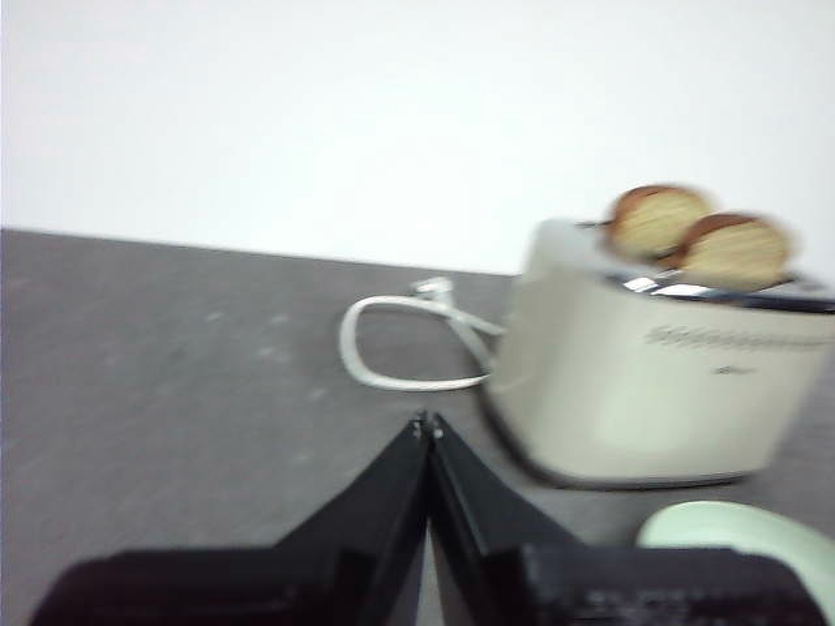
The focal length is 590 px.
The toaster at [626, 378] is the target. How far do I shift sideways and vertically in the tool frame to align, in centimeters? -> Shift 14.0cm right and 11.6cm down.
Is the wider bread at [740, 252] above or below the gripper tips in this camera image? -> In the camera image, the wider bread at [740, 252] is above the gripper tips.
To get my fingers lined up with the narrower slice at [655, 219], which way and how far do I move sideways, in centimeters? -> Something like 18.9cm right.
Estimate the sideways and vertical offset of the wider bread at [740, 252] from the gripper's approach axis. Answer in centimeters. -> Shift 22.5cm right and 3.7cm down.
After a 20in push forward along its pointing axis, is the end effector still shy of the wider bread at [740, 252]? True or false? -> false
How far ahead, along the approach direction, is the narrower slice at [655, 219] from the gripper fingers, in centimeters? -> Looks like 37.2cm.
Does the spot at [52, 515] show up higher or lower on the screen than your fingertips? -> The spot at [52, 515] is lower in the image.
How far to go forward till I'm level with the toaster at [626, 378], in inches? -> 10.2in more.
